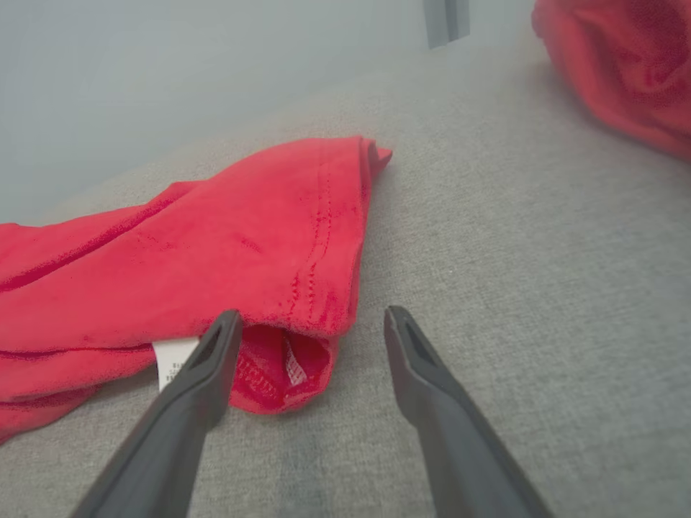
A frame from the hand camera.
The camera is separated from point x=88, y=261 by 6.6 inches.
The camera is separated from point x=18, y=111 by 22.1 inches.
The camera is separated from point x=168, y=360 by 4.7 inches.
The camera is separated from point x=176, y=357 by 4.7 inches.
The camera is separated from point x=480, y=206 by 6.1 inches.
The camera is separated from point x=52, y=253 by 7.3 inches.
